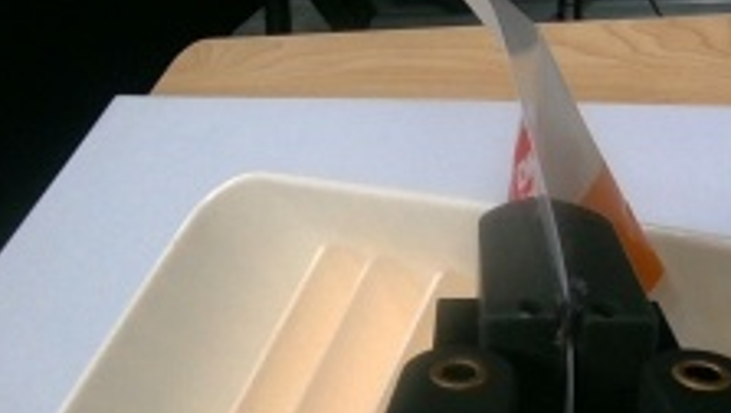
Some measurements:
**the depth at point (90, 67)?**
Somewhere near 123.6 centimeters.

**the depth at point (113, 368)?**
Somewhere near 25.7 centimeters.

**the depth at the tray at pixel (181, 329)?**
Somewhere near 27.2 centimeters.

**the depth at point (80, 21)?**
Somewhere near 121.9 centimeters.

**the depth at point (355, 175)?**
Somewhere near 38.9 centimeters.

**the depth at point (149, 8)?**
Somewhere near 132.3 centimeters.

